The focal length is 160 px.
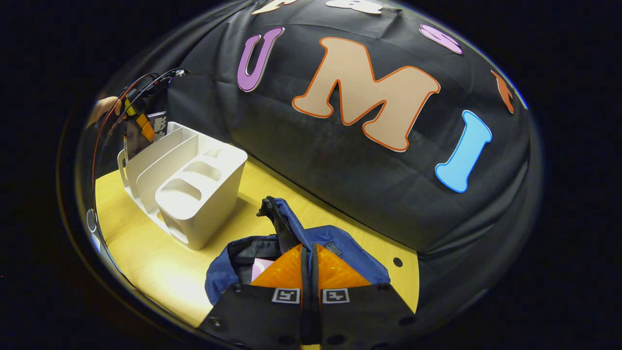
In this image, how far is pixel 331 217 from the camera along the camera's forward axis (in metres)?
0.584

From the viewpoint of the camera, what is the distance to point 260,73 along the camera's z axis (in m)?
0.383

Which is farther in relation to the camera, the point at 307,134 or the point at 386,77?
the point at 307,134

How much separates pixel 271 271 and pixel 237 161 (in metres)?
0.322

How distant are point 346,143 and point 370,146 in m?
0.073

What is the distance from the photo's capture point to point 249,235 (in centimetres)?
36.6

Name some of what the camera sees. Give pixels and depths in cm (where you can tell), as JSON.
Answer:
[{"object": "bookshelf", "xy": [189, 189], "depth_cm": 24.0}, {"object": "schoolbag", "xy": [340, 252]}, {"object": "table", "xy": [145, 252]}]

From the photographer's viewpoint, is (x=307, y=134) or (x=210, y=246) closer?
(x=210, y=246)

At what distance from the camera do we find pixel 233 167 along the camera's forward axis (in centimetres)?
31.6

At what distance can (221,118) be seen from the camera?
1.876 feet

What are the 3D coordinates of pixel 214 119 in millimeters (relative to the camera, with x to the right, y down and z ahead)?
(-454, -310, 577)

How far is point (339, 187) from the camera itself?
21.86 inches

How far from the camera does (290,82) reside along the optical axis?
392 mm

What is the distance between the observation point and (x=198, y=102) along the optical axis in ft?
1.714

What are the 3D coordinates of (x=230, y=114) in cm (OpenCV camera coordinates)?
(-34.5, -30.8, 54.6)

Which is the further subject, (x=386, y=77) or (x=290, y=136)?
(x=290, y=136)

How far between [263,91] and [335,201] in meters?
0.537

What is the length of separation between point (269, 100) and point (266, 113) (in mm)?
56
